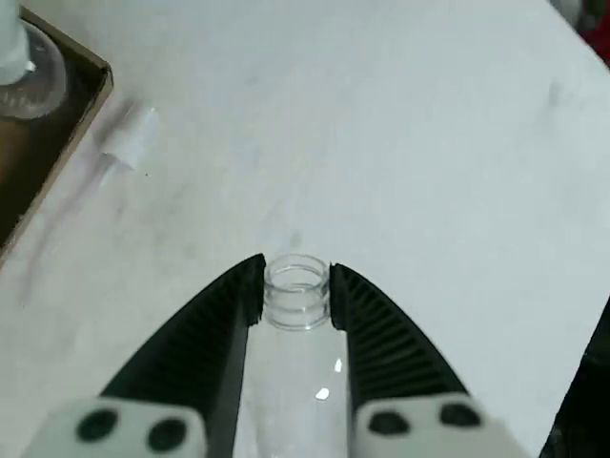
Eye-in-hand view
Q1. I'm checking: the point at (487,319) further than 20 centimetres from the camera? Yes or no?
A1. yes

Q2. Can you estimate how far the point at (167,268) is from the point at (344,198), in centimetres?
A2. roughly 13.5 centimetres

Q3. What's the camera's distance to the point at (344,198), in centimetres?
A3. Looks like 32.1 centimetres.

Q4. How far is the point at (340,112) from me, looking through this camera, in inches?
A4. Looks like 12.4 inches.

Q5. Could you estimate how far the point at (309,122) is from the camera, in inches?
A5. Somewhere near 12.1 inches.

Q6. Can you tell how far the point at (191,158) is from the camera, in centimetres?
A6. The depth is 28.3 centimetres.

